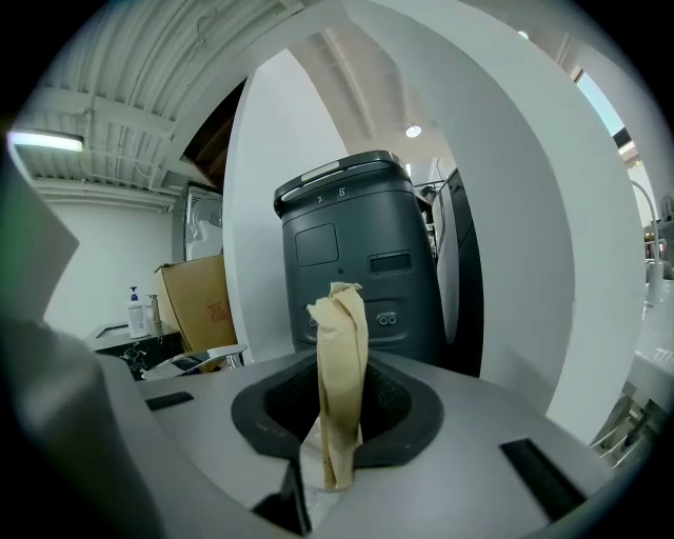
the dark grey bin near (357, 264) depth value	46.3 cm.
depth to the tan paper bag near (342, 368)	8.3 cm.
the point at (433, 337) distance from lens	42.8 cm.
distant one of the point at (313, 154), the point at (309, 219)	The point at (313, 154).
dist the point at (442, 244) to the tan paper bag near (342, 368)	81.4 cm.
the point at (309, 219) → the dark grey bin near (357, 264) length	22.9 cm.
depth at the point at (433, 178)	470.1 cm.
